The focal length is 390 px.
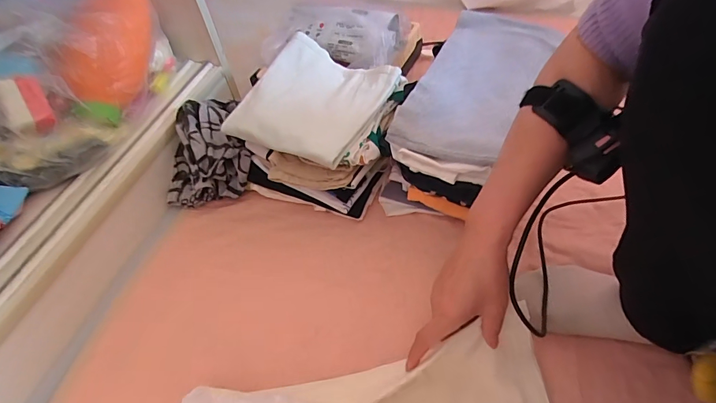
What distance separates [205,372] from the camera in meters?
0.478

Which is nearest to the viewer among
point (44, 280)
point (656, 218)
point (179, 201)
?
point (656, 218)

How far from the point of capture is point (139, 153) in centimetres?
55.8

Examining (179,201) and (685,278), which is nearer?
(685,278)

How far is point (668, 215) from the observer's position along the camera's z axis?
1.093 ft

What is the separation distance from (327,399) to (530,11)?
0.955 metres

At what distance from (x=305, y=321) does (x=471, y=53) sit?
1.523 ft

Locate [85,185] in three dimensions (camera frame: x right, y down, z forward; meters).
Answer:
(-0.365, -0.022, 0.524)

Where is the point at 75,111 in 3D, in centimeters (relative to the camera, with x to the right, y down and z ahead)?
(-37.1, -11.9, 51.6)

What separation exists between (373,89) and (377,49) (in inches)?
4.69

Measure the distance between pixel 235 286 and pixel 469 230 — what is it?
0.330m

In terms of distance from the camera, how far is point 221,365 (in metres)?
0.483

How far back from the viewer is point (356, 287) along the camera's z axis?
0.525 meters

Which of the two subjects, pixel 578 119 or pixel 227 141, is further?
pixel 227 141

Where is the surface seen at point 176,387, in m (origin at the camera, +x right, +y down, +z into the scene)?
(-0.216, 0.221, 0.466)

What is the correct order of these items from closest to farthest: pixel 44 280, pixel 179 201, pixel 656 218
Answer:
pixel 656 218
pixel 44 280
pixel 179 201

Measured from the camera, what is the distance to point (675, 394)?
428 millimetres

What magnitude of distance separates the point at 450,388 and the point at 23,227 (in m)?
0.564

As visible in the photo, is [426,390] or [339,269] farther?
[339,269]

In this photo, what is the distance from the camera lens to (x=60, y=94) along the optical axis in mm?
500

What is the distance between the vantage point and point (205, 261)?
1.849 ft

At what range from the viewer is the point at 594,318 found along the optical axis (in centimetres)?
45.4

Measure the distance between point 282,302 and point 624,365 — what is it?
41.5 cm
